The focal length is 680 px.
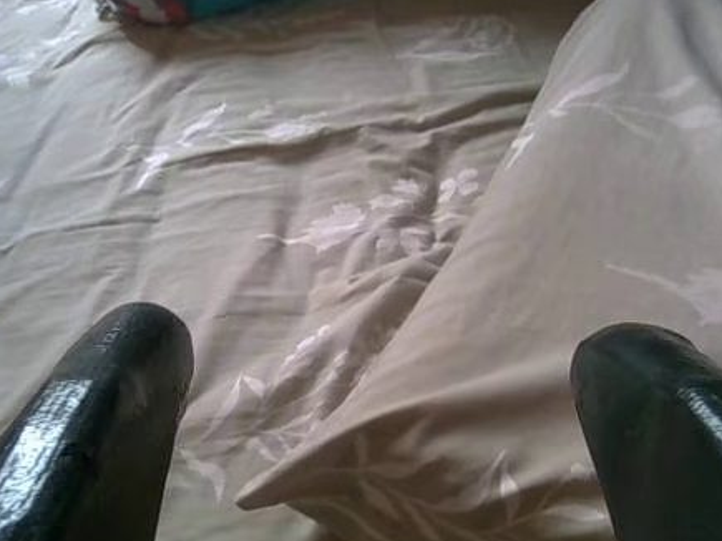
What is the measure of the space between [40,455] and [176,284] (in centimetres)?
53.8

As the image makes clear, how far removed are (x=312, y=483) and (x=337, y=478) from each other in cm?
1.6

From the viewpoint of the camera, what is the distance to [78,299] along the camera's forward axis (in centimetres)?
58.1

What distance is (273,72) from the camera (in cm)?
77.9

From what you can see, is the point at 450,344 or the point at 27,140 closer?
the point at 450,344

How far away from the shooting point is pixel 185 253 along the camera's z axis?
0.606 metres

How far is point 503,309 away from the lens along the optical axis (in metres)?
0.408

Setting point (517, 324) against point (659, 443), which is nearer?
point (659, 443)

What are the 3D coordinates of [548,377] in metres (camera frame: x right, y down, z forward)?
(0.102, 0.059, 0.365)

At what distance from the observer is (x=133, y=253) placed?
0.612m

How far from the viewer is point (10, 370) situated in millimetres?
534

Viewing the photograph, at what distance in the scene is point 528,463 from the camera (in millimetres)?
338

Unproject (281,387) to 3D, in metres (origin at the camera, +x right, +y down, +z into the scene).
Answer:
(-0.061, 0.089, 0.495)

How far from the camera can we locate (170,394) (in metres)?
0.092

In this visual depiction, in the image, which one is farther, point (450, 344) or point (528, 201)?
point (528, 201)

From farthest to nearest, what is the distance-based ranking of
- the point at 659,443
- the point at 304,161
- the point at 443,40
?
the point at 443,40, the point at 304,161, the point at 659,443

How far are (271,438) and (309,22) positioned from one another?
56.3cm

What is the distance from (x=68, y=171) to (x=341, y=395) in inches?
16.34

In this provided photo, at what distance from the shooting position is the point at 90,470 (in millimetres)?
62

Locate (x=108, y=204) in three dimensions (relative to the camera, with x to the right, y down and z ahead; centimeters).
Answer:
(-25.3, -6.5, 66.0)

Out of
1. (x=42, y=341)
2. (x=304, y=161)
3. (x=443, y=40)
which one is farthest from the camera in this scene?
(x=443, y=40)

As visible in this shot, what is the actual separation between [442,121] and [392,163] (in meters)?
0.076

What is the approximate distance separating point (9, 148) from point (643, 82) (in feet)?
2.125
